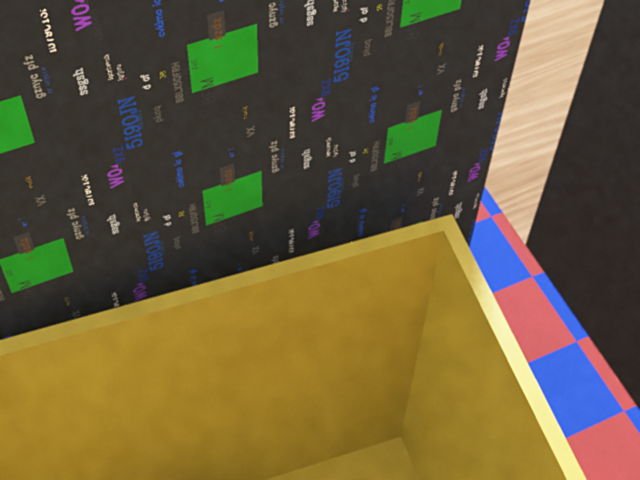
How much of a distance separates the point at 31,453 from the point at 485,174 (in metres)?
0.194

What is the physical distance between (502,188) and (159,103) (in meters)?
1.382

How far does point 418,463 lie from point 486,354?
0.142 meters

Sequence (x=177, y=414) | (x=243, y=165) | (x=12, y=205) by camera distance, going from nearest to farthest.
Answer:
(x=12, y=205), (x=243, y=165), (x=177, y=414)

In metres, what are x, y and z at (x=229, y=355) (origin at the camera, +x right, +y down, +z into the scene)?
(-0.032, 0.041, 0.389)

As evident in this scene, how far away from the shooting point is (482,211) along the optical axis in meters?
0.583

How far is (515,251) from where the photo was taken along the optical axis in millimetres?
569

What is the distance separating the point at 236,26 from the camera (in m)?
0.293

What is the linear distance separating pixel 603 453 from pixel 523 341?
66mm

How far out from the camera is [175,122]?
1.027 feet

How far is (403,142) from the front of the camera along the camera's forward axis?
371mm

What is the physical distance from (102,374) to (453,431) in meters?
0.137

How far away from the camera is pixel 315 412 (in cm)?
45.3

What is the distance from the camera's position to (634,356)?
3.381 feet

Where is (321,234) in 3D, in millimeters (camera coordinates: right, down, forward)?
(1, -2, 395)

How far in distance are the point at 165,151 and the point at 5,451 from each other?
138 millimetres

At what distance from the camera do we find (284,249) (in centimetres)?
39.2

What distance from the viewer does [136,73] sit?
0.291 m

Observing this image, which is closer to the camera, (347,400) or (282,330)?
(282,330)

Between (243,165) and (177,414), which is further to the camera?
(177,414)

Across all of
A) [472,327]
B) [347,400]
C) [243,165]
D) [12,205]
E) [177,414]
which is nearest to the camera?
[12,205]

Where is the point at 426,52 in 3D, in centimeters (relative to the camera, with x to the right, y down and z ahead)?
(3.2, -5.7, 33.7)
